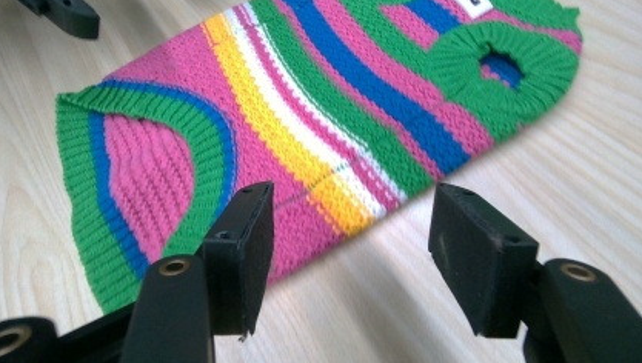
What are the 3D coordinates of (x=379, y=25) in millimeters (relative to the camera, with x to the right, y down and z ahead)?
(33, -89, 190)

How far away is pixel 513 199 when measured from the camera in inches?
5.63

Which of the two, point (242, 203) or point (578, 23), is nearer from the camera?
point (242, 203)

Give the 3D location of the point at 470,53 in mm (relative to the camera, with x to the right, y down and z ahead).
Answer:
(78, -67, 174)

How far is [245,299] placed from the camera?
71 mm

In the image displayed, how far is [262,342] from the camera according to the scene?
0.132 m

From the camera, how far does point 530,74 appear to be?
0.163 meters

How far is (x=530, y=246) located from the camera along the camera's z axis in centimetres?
6.6

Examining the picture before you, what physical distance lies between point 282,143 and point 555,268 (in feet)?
0.410

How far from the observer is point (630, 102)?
15.4 cm

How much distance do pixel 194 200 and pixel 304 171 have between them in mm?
54

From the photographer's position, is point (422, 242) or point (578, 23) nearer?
point (422, 242)

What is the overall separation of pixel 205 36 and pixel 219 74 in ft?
0.116

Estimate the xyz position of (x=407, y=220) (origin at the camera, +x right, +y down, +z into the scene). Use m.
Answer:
(0.037, 0.017, 0.145)

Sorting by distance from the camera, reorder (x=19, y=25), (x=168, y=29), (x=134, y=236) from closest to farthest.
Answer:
(x=134, y=236), (x=168, y=29), (x=19, y=25)

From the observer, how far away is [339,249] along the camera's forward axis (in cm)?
14.4

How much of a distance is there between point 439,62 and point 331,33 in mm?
62

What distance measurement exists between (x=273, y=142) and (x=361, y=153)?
0.044 m

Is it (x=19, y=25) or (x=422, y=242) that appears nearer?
(x=422, y=242)

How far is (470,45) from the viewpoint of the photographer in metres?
0.177

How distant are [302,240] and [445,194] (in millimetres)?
70

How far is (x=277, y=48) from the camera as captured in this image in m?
0.193

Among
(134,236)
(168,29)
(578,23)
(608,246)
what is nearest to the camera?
(608,246)
